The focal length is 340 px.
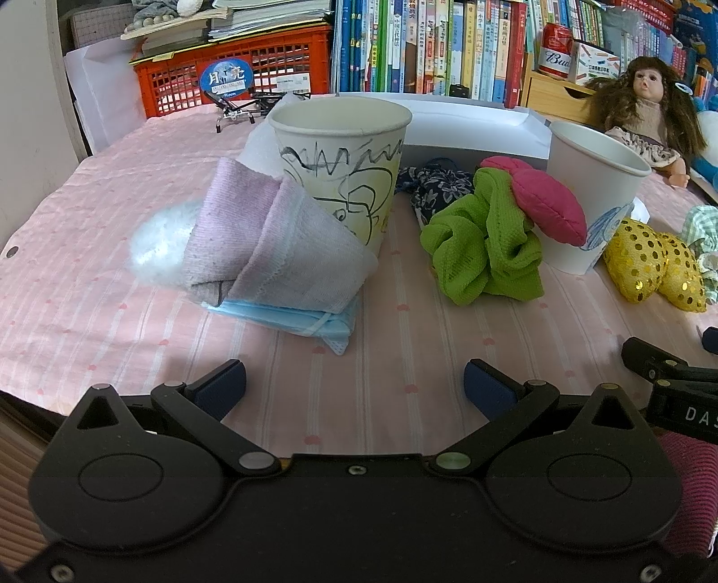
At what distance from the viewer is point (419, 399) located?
0.140 meters

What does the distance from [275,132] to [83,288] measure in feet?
0.605

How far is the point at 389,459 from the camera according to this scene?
6.1 cm

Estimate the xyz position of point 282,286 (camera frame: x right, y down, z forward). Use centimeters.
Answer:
(-3.1, 0.2, 13.7)

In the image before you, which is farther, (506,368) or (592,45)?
(592,45)

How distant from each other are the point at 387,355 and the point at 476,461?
3.96 inches

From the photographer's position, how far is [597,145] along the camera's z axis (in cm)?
17.9

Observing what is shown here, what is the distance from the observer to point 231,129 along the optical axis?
1.343 feet

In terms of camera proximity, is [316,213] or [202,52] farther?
[202,52]

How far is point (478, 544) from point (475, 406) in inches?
4.18

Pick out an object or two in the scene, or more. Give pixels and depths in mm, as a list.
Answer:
- blue face mask (292,320): 148 mm
- scribbled paper cup (340,157): 144 mm
- pink tablecloth (404,341): 163 mm
- lilac towel (269,251): 126 mm

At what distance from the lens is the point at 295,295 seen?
0.142m

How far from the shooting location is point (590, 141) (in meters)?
0.182

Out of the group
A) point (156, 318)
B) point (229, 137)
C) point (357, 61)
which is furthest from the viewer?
point (357, 61)

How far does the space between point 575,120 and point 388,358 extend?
67.4 cm

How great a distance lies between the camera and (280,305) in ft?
0.479

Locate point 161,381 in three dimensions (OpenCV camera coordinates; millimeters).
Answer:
(-98, 49, 142)

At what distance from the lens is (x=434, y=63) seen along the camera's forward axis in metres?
0.516
